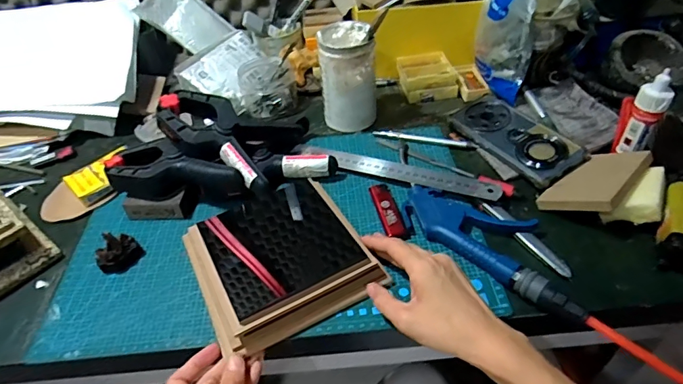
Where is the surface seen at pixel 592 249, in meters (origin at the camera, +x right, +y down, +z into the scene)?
(0.260, 0.059, 0.468)

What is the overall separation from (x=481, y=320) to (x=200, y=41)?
598mm

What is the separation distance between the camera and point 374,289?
1.387 ft

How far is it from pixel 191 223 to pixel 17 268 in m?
0.179

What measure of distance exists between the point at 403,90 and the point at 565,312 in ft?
1.357

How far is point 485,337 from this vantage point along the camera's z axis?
0.361 metres

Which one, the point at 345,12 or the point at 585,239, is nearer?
the point at 585,239

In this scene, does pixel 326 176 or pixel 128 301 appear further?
pixel 326 176

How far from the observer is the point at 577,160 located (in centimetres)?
52.4

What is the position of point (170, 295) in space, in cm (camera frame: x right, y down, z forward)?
(-17.2, 10.4, 45.6)

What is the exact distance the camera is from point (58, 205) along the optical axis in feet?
1.841

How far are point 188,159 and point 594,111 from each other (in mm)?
534

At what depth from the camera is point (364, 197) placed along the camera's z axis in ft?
1.783

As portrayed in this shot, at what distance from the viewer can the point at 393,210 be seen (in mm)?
506

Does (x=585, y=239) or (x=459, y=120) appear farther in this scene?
(x=459, y=120)

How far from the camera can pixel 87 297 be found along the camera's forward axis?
46.0cm

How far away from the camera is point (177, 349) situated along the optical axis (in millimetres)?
412

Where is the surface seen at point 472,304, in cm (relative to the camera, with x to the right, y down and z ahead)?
(11.0, 9.5, 37.9)

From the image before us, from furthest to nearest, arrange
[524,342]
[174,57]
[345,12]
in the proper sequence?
[174,57], [345,12], [524,342]

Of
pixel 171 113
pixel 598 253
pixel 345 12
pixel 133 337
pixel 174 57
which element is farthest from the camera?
pixel 174 57

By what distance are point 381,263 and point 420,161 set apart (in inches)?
6.92

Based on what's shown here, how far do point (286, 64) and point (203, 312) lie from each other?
1.288 feet

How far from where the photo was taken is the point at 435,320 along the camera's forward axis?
0.372 meters
